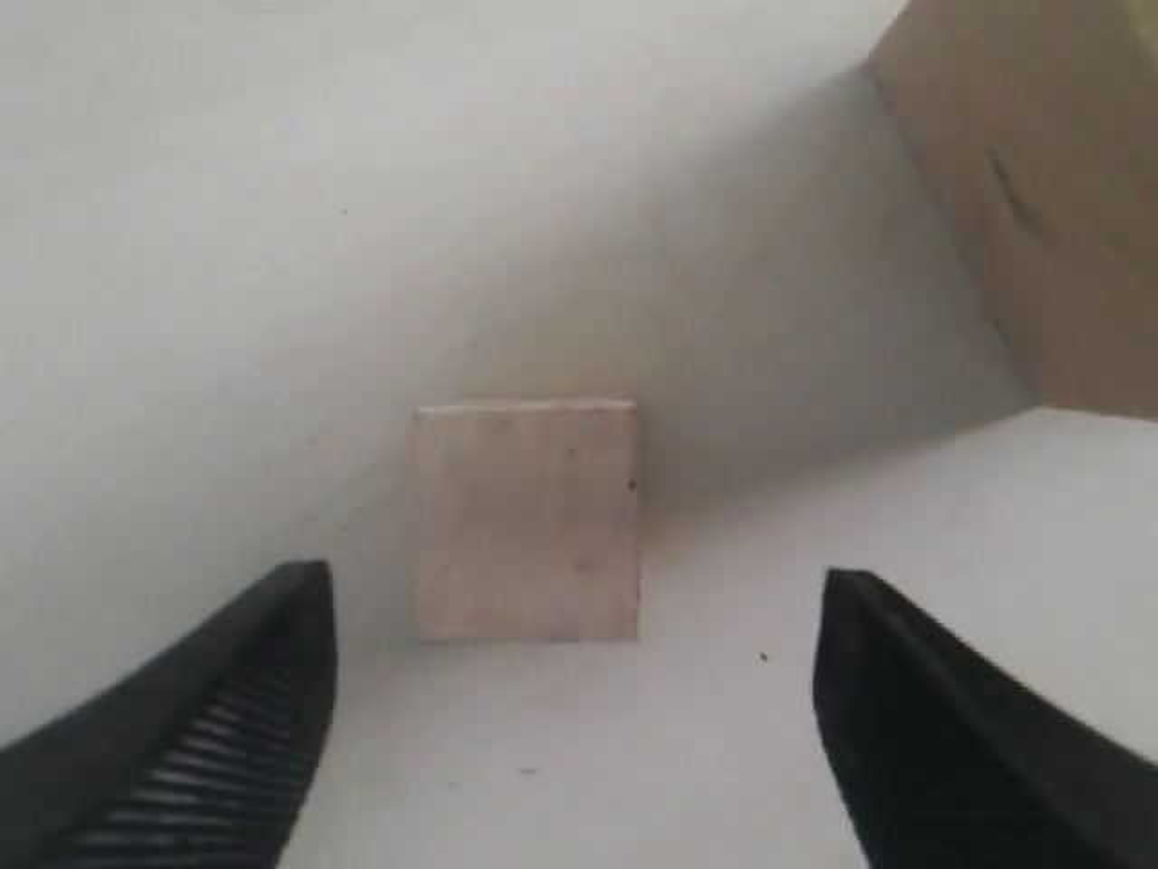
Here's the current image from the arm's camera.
Q: How wide is the greyish-white cube at (x=529, y=484) where the fingers would close on it? No need to be exact. Tell me briefly.
A: The real-world width of the greyish-white cube at (x=529, y=484) is close to 4cm.
Q: How far away does the greyish-white cube at (x=529, y=484) sit from the point where this was shot? No need to be exact. Tell me briefly.
A: The estimated depth of the greyish-white cube at (x=529, y=484) from the camera is 15cm.
